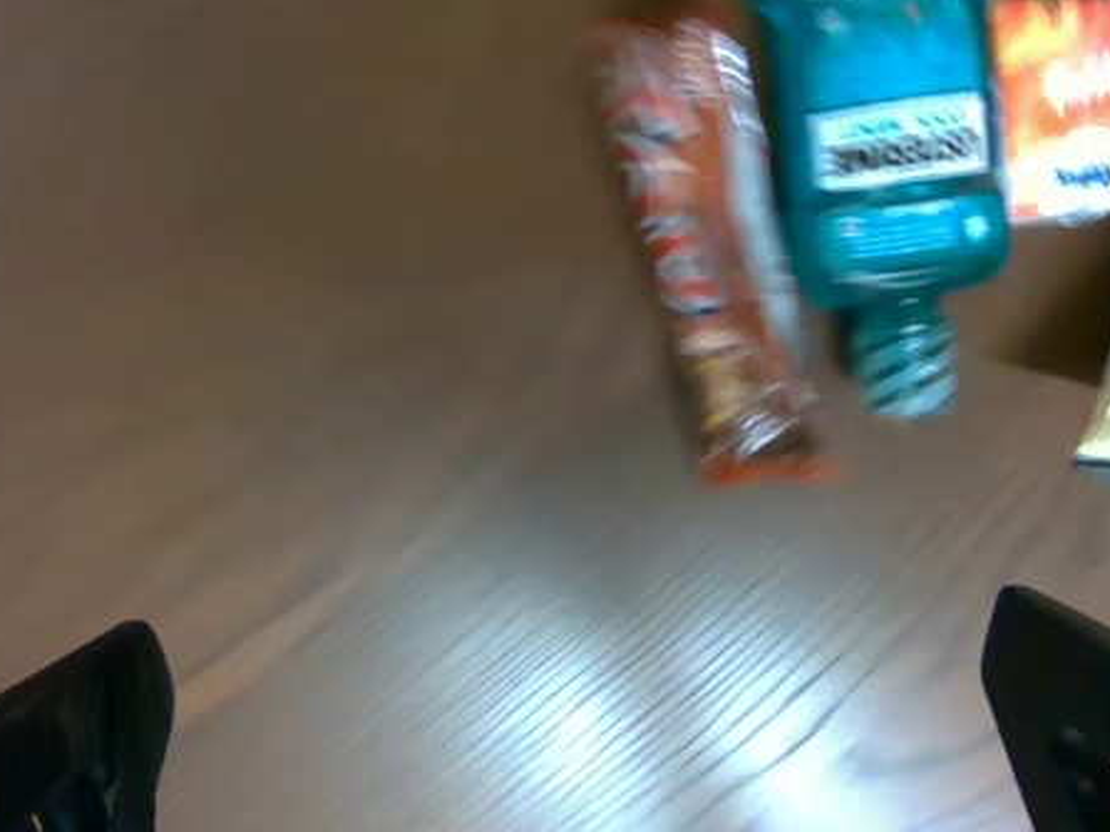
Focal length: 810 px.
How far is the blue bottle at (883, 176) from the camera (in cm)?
25.9
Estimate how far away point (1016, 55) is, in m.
0.27
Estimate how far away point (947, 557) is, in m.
0.33
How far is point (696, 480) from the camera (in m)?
0.32
